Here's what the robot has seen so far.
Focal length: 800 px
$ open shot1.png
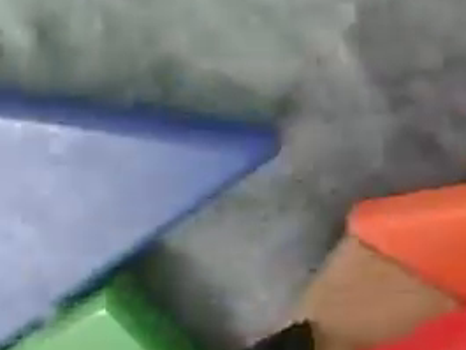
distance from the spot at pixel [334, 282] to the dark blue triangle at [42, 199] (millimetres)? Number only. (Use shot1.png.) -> 43
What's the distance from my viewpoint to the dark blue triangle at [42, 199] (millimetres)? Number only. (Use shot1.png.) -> 115
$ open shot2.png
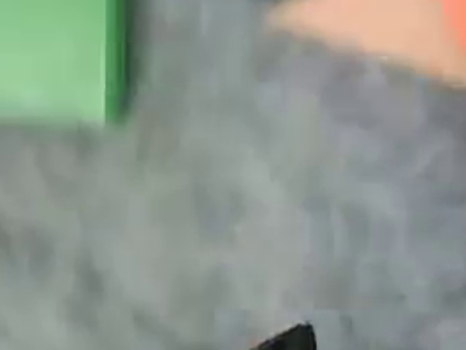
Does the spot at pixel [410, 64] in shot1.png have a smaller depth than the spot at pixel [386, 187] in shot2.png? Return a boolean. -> true
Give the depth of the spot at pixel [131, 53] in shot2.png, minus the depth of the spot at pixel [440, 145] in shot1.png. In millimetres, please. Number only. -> 63
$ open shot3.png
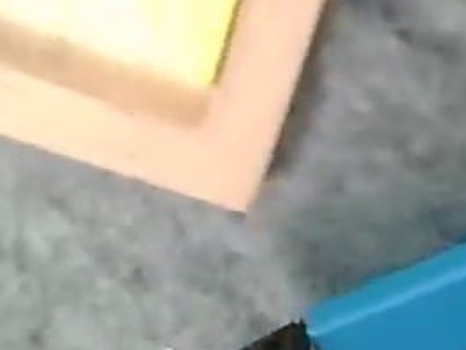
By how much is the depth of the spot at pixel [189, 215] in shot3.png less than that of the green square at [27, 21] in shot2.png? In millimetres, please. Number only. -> 48
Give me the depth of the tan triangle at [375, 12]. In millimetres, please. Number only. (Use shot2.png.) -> 160
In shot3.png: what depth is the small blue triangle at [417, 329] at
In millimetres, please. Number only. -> 110
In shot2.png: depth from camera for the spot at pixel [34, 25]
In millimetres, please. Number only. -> 166
